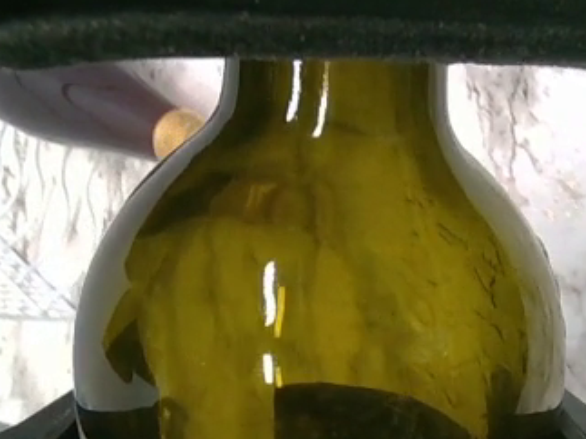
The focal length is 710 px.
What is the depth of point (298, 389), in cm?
8.2
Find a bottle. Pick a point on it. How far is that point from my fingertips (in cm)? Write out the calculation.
Where the fingertips would meet: at (323, 385), depth ~ 14.9 cm
Bottle: at (320, 327), depth ~ 8.1 cm
Forward = object depth - fingertip depth = 8.1 - 14.9 = -6.8 cm
Right of the fingertips ~ 0.3 cm
Down from the fingertips ~ -1.5 cm
Straight-line distance = sqrt(forward**2 + right**2 + down**2) = sqrt((-6.8)**2 + 0.3**2 + (-1.5)**2) = 7.0 cm
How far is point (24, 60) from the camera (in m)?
0.055
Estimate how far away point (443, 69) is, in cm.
9.5
